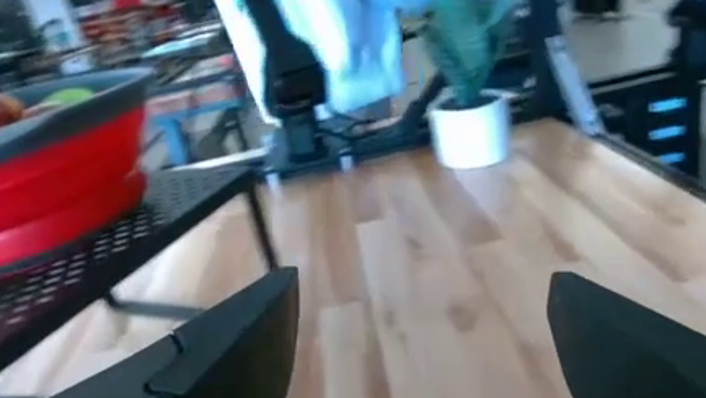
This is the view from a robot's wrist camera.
**Question:** i need the depth for point [462, 225]
I need it in cm. No need to be exact. Answer in JSON.
**Answer:** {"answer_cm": 53}

**Question:** Next, the distance between point [550, 356] and point [509, 387]. I need it in cm. No need to be exact. Answer in JSON.
**Answer:** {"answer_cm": 4}

**Question:** i need the depth for point [509, 387]
I need it in cm. No need to be exact. Answer in JSON.
**Answer:** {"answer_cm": 32}

**Question:** Give me the depth of point [540, 256]. I need it in cm. No need to be exact. Answer in JSON.
**Answer:** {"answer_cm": 44}

**Question:** How far does point [172, 110] lie from the point of view of this shot? I need it in cm. No need to be exact. Answer in JSON.
**Answer:** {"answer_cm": 180}

**Question:** For the log: distance between point [635, 18] and point [540, 256]? I need it in cm. No need to be exact. Answer in JSON.
**Answer:** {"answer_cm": 535}

